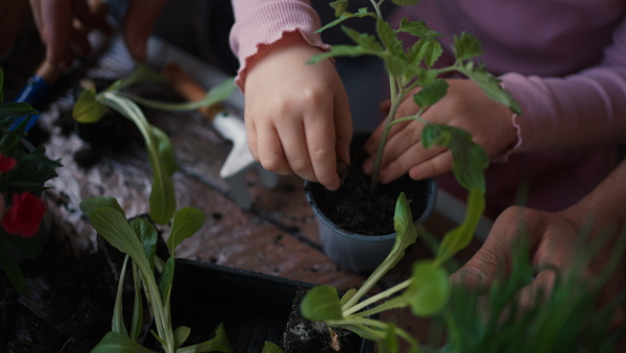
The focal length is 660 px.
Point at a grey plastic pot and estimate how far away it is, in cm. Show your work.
Position in the image: (360, 243)
Opposite edges: (322, 249), (434, 206)
Apparent span = sqrt((434 - 322)^2 + (249 - 206)^2) = 120 px
Physical span: about 9.0 cm
Depth = focal length * physical span / apparent span = 660 * 9.0 / 120 = 49.5 cm
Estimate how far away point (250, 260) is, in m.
0.538
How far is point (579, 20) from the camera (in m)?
0.589
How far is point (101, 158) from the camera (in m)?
0.589
